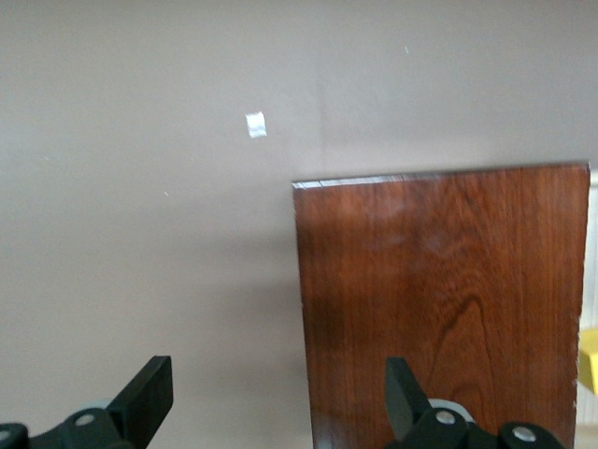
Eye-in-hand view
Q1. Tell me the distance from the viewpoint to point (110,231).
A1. Approximately 54.3 cm.

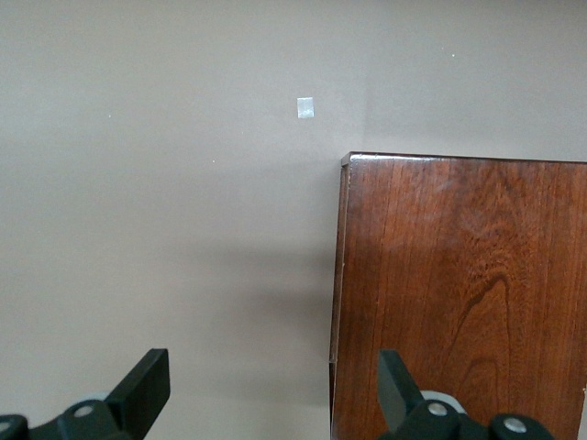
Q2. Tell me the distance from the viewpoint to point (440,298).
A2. Approximately 35.8 cm.

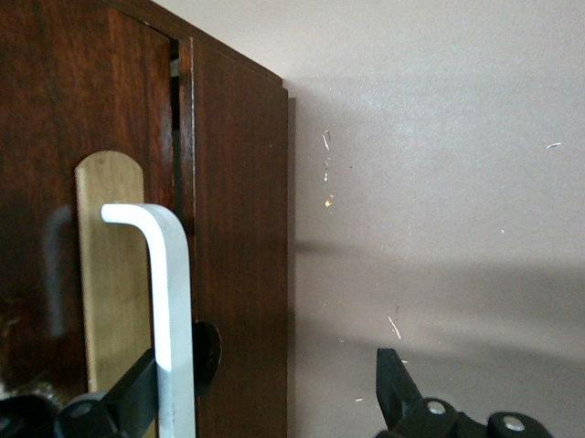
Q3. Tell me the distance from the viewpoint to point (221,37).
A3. Approximately 28.9 cm.

